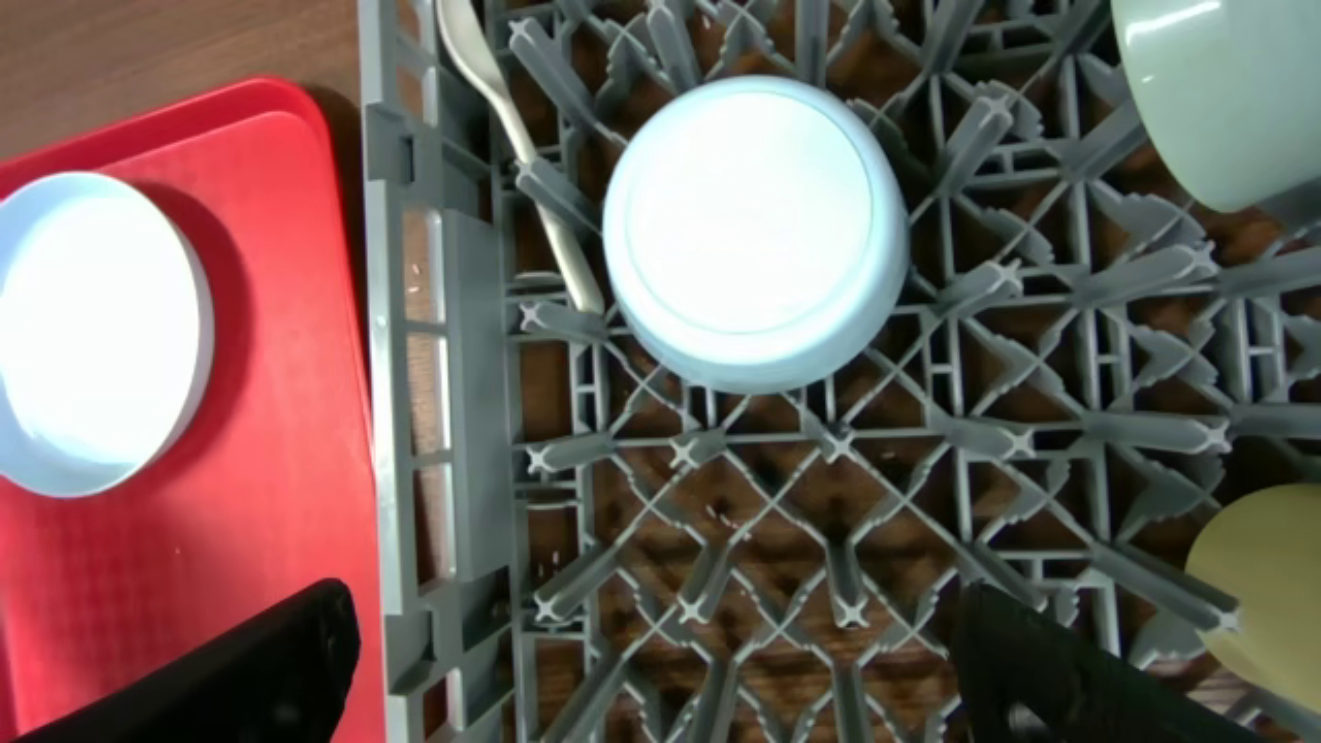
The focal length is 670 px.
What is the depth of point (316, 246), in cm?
36.4
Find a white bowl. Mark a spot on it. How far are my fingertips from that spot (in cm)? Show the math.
Where the fingertips would meet: pixel (653, 615), depth: about 9.5 cm
White bowl: pixel (108, 322), depth: about 39.0 cm
Ahead = object depth - fingertip depth = 39.0 - 9.5 = 29.5 cm
Right of the fingertips: about -32.1 cm
Down from the fingertips: about -6.2 cm
Straight-line distance = sqrt(ahead^2 + right^2 + down^2) = sqrt(29.5^2 + (-32.1)^2 + (-6.2)^2) = 44.0 cm
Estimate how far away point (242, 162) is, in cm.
37.7
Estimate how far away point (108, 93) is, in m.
0.403
